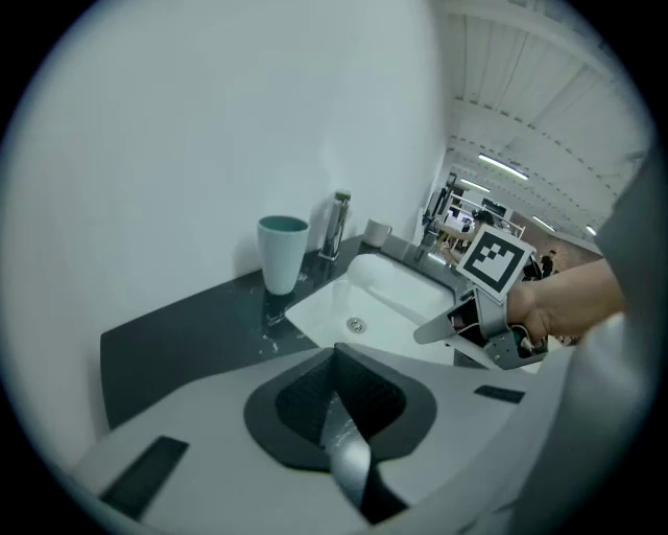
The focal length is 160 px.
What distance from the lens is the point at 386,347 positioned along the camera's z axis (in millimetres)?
279

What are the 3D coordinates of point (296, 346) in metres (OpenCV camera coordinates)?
(-0.064, 0.134, 0.245)

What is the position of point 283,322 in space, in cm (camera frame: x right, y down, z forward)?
(-9.5, 10.3, 27.5)

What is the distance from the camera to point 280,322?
274 mm

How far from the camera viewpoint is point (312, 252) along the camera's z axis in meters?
0.495

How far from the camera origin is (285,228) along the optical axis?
31.3 cm

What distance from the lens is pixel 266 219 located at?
0.290m

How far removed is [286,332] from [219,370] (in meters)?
0.123

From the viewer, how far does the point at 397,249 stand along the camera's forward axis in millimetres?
682

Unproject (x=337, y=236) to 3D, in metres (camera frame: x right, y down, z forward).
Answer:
(0.008, -0.088, 0.449)

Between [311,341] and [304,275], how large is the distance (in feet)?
0.590

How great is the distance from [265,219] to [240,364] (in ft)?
0.838

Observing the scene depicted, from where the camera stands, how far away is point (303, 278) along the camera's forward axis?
388 mm

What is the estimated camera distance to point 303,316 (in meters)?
0.300

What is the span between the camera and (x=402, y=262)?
59.9 centimetres

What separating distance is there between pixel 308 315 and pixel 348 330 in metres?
0.084
